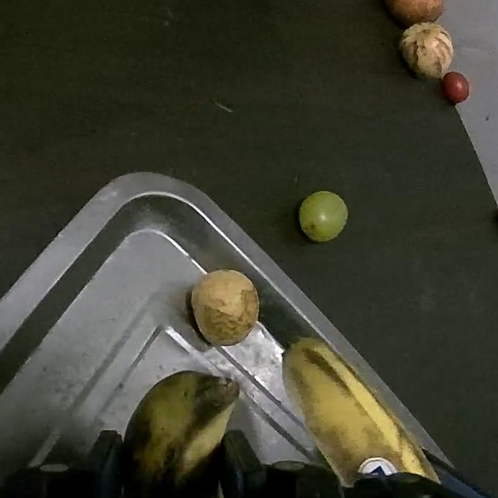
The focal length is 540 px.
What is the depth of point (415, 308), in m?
0.32
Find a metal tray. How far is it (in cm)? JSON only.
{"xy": [22, 335], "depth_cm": 17.4}
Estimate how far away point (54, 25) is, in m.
0.23
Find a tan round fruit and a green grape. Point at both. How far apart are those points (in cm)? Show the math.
Tan round fruit: at (224, 305), depth ≈ 20.7 cm
Green grape: at (322, 215), depth ≈ 26.2 cm
Difference across the image ≈ 7.3 cm
Depth difference = 26.2 - 20.7 = 5.5 cm
Straight-line distance = √(difference across the image² + depth difference²) = √(7.3² + 5.5²) = 9.1 cm
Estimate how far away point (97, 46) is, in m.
0.24
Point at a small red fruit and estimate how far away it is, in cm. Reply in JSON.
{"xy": [455, 87], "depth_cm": 44.7}
